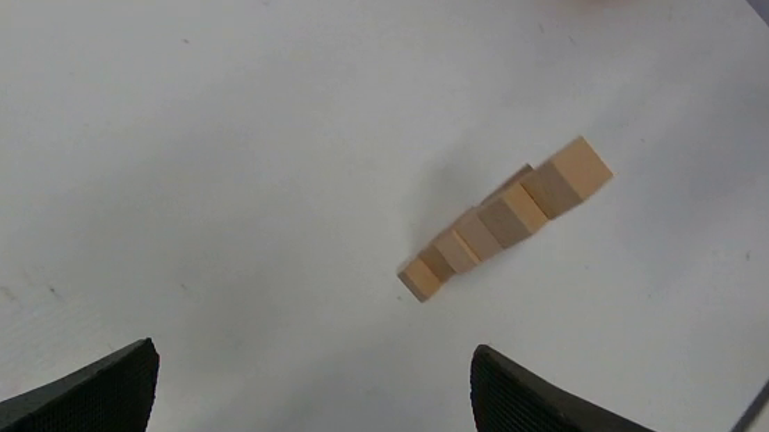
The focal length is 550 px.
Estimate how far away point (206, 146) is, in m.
0.422
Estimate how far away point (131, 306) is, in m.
0.379
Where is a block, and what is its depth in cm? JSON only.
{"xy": [573, 172], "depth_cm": 30.7}
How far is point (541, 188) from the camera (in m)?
0.324
